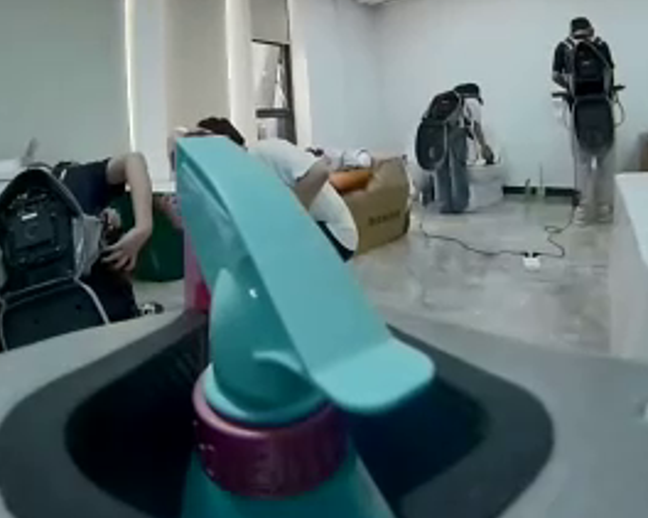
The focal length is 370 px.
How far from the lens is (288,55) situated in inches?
144.24

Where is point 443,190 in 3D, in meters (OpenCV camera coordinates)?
(1.182, -0.631, 3.611)

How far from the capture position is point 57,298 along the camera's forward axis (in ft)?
3.232

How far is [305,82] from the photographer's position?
370.9cm

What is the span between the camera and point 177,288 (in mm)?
2242

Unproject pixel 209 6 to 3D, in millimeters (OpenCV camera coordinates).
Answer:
(-1023, -2257, 2711)

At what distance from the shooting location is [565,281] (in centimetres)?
208.3

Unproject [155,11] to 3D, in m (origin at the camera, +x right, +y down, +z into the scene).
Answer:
(-1.350, -1.927, 2.304)

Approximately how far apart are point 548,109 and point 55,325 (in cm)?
444.3

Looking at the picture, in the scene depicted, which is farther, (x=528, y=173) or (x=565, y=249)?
(x=528, y=173)

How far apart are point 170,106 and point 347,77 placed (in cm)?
237.1

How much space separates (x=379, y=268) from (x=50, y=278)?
191.3cm

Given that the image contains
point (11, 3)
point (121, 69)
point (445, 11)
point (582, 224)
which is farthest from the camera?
point (445, 11)

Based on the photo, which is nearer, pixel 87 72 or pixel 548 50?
pixel 87 72

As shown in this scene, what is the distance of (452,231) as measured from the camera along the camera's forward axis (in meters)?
3.105

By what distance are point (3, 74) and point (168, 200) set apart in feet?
4.822

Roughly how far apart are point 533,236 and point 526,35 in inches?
90.26

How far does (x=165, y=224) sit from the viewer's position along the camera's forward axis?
2219 millimetres

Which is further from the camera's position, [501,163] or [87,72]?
[501,163]

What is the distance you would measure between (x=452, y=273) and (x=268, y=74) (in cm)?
276.4

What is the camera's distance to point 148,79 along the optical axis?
2455 mm

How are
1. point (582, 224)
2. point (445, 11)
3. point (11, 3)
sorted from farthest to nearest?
point (445, 11) > point (582, 224) > point (11, 3)

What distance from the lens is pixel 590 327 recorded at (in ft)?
5.335
